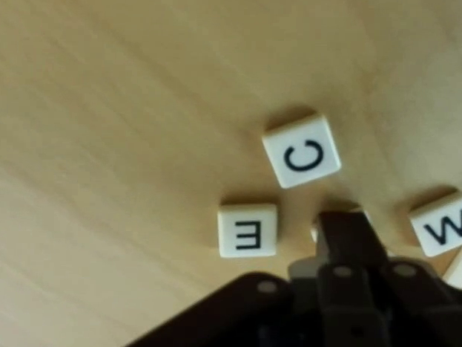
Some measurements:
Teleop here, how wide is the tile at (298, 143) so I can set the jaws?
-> 0.7 in
